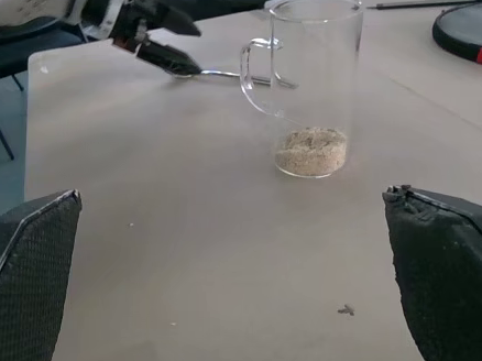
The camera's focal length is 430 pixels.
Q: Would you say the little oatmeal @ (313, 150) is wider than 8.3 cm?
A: No.
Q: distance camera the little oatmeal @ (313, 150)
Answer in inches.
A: 12.9 in.
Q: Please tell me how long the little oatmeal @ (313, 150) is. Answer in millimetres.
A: 54 mm.
